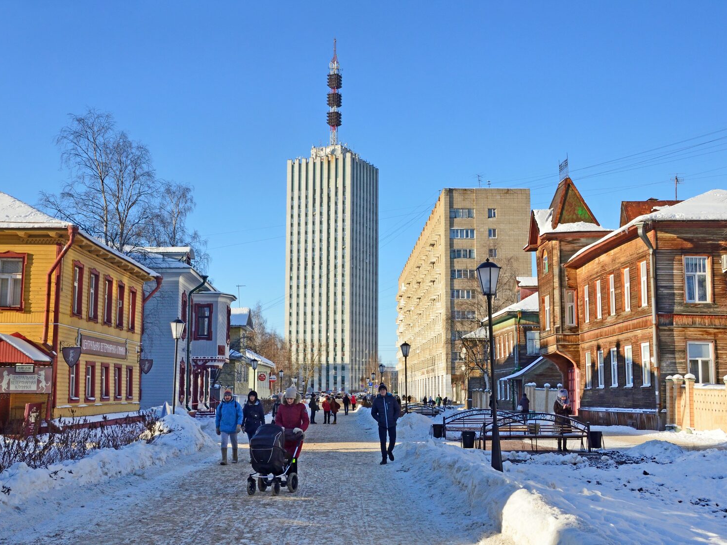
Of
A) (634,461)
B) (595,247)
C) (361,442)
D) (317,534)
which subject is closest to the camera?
(317,534)

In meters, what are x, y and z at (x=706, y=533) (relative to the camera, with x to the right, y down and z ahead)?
(3.74, 2.86, 8.66)

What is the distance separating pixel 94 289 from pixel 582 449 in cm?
1812

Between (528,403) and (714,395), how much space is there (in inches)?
537

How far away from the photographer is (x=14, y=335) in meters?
24.3

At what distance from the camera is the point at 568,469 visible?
15302 mm

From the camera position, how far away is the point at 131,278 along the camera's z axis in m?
34.2

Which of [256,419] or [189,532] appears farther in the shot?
[256,419]

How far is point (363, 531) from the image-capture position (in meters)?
9.27

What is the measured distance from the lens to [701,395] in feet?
84.8

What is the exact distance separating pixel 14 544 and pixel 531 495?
18.6 ft

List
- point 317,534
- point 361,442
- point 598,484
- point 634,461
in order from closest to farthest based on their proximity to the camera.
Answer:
point 317,534, point 598,484, point 634,461, point 361,442

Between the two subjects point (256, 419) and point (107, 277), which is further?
point (107, 277)

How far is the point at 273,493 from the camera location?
12.1m

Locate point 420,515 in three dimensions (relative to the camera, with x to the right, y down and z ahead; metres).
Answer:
(0.76, 3.25, 10.58)

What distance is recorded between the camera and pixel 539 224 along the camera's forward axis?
42989 millimetres

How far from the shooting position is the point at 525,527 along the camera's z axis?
8173 mm

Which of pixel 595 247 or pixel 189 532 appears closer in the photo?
pixel 189 532

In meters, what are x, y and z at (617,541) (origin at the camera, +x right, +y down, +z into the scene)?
(2.33, 2.46, 7.27)

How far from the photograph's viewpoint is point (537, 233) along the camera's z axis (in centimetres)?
4490

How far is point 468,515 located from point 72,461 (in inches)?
275

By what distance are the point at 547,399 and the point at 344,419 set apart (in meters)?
14.6

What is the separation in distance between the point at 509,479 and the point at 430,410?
34339 millimetres
